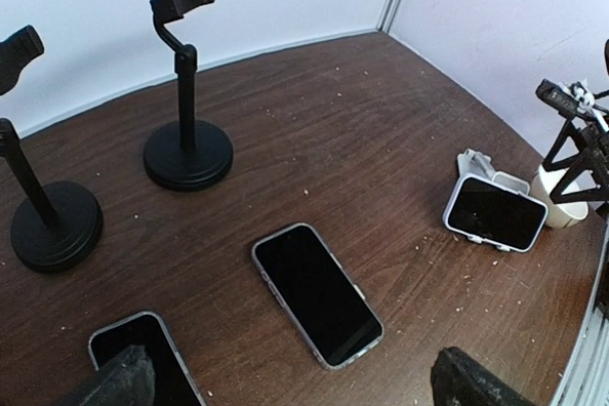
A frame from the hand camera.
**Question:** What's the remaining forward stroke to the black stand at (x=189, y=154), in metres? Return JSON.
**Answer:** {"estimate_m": 0.317}

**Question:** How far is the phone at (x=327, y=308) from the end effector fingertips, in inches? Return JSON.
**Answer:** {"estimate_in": 9.4}

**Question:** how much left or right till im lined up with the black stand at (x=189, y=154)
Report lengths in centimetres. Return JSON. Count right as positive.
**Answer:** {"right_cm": -12.5}

